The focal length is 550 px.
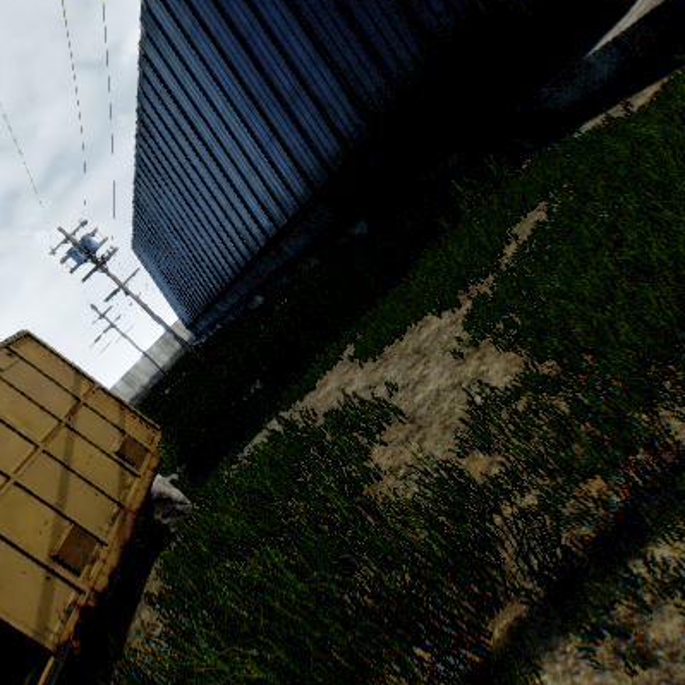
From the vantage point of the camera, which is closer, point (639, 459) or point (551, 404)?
point (639, 459)

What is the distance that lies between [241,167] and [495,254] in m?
15.7

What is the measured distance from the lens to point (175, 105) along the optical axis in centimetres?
2178

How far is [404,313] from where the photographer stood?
26.1ft

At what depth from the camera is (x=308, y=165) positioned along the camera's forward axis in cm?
1653

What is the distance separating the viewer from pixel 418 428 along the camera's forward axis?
5370mm

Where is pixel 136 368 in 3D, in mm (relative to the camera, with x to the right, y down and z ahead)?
(-26273, 3185, 66830)

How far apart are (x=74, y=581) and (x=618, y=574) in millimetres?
5894

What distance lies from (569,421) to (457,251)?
4.75 meters

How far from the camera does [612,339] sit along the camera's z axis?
3.76 m

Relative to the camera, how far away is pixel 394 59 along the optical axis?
37.1 feet

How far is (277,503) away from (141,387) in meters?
66.1

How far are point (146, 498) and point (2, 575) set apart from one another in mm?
2878

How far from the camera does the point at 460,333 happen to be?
6.25m

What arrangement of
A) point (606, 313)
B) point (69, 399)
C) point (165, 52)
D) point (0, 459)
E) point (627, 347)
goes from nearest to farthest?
1. point (627, 347)
2. point (606, 313)
3. point (0, 459)
4. point (69, 399)
5. point (165, 52)

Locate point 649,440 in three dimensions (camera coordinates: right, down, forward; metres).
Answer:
(1.56, 0.49, 3.13)

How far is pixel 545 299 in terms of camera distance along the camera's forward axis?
4947 millimetres

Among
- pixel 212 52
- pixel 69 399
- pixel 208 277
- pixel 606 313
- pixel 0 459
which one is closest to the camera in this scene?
pixel 606 313

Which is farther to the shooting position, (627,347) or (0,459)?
(0,459)

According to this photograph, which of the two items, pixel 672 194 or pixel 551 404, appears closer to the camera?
pixel 551 404

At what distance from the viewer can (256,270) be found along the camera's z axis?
2644cm

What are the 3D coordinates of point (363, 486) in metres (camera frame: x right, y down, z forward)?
(0.15, 1.32, 5.26)

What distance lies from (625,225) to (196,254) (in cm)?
3137
